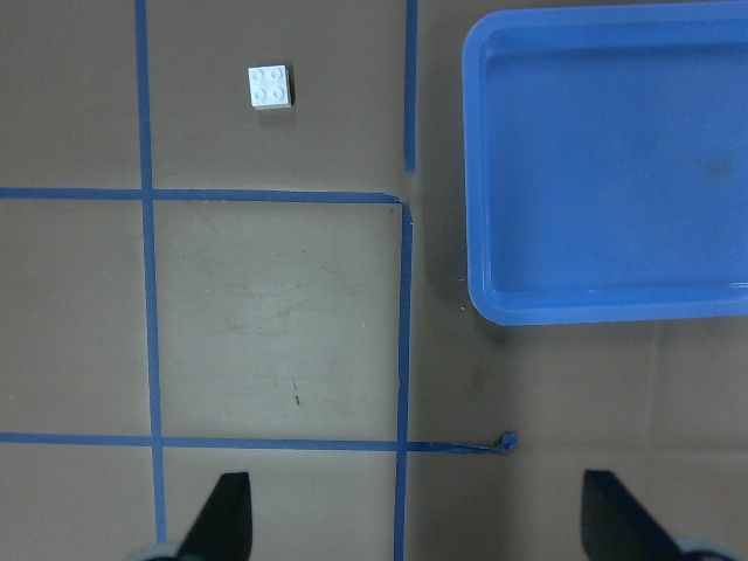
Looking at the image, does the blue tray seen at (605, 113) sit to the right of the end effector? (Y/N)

Y.

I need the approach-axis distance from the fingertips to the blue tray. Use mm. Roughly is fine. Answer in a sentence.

In the gripper's forward direction, the gap from the tips to the blue tray measures 329 millimeters.

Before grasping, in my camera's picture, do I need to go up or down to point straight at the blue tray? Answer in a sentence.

To face the blue tray head-on, the arm should shift in its camera frame up.

